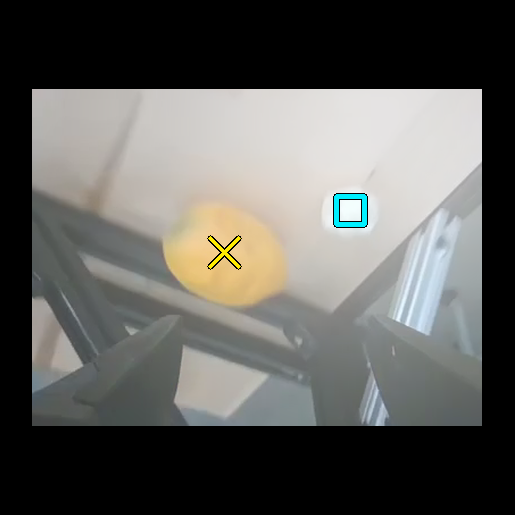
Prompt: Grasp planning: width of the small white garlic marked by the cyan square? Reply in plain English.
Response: Roughly 0.03 m.

